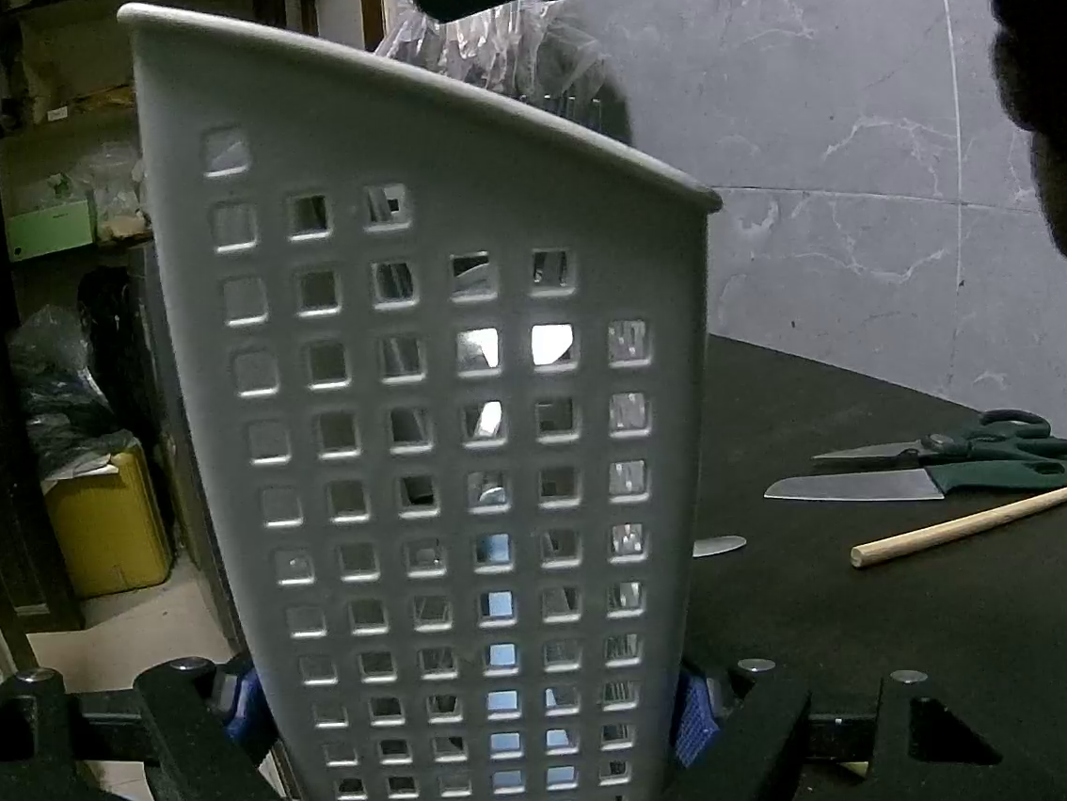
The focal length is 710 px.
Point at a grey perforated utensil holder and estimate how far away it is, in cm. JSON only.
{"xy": [438, 419], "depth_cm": 7.9}
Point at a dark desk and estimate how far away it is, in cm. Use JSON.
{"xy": [937, 635], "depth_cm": 19.9}
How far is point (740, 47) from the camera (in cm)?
50.0
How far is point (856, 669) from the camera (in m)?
0.192
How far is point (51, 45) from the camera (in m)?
1.428
